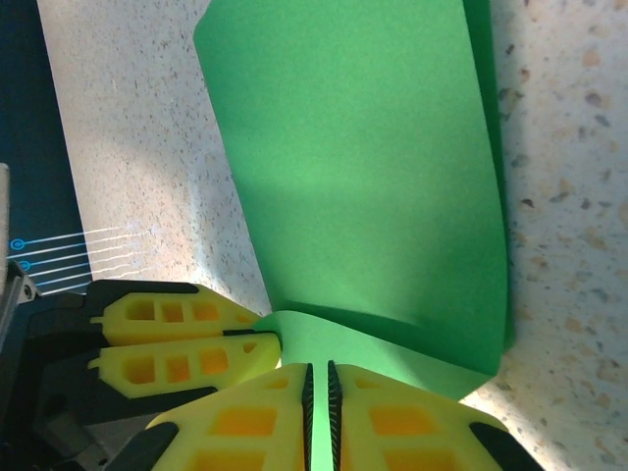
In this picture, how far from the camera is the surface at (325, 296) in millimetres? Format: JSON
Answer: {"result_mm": 135}
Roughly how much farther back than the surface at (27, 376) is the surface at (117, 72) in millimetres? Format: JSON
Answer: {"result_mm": 164}
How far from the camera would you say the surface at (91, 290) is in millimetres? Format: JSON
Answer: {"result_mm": 139}
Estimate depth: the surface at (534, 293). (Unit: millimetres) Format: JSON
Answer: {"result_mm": 78}
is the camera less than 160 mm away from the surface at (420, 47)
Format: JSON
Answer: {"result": true}
